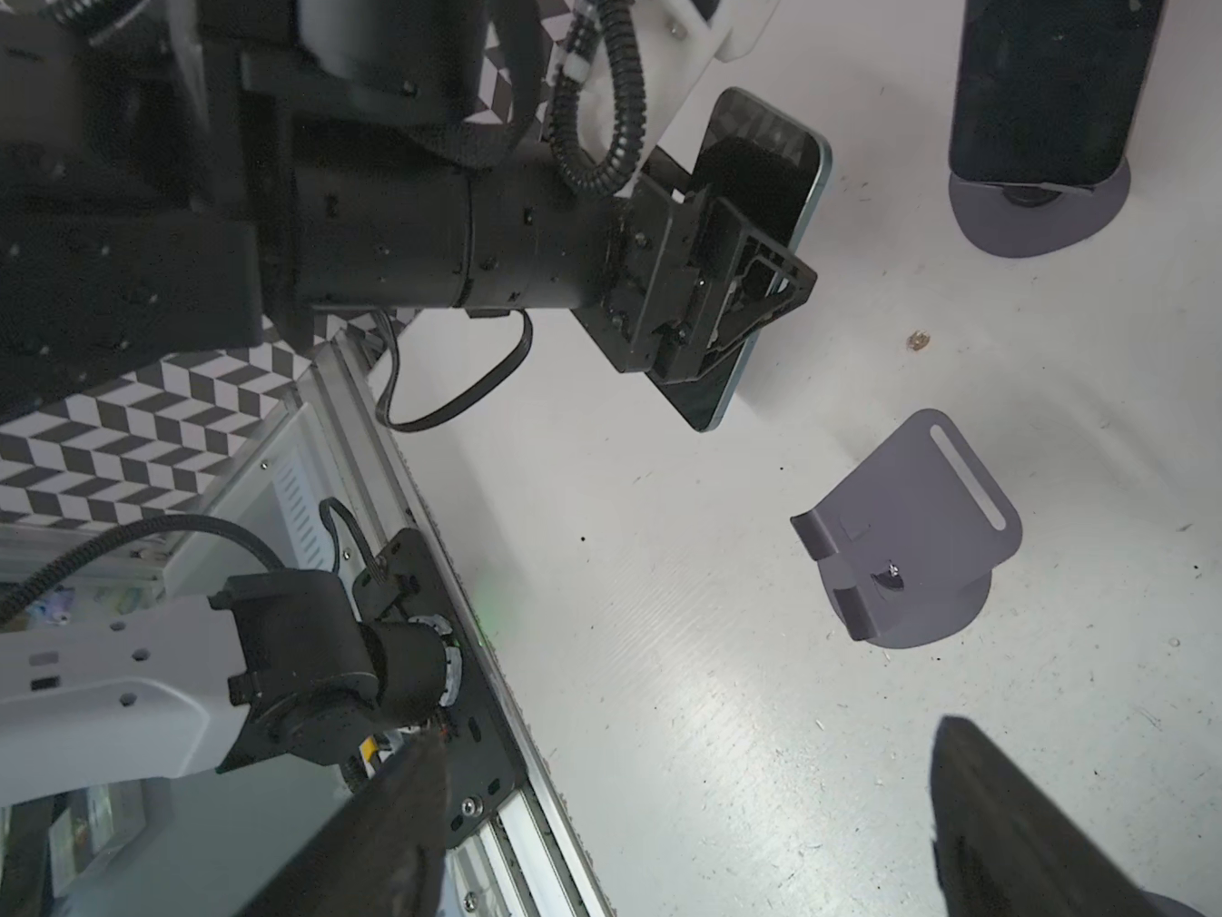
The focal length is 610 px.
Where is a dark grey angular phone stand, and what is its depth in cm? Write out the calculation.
Location: (905, 542)
Opposite edges: (829, 599), (994, 481)
Span in the image = sqrt((994 - 829)^2 + (599 - 481)^2) = 203 px
Real span: about 8.2 cm
Depth = focal length * real span / span in the image = 610 * 8.2 / 203 = 24.6 cm
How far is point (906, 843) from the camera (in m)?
0.285
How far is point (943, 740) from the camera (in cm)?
8.6
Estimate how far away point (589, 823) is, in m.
0.354
